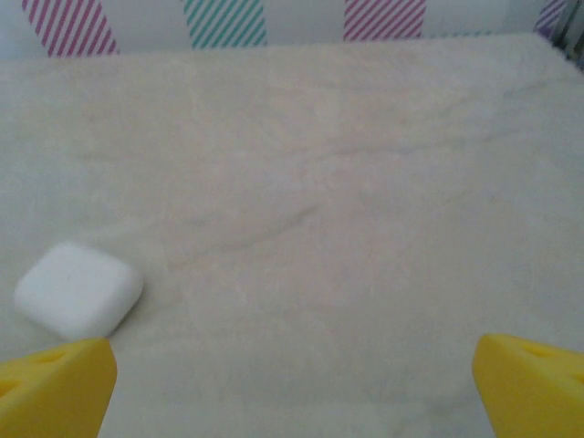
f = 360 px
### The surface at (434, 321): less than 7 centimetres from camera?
no

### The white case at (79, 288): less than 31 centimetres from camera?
yes

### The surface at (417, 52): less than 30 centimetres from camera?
no

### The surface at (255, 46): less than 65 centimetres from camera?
yes

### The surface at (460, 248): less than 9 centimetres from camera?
no

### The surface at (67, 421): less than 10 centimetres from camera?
yes

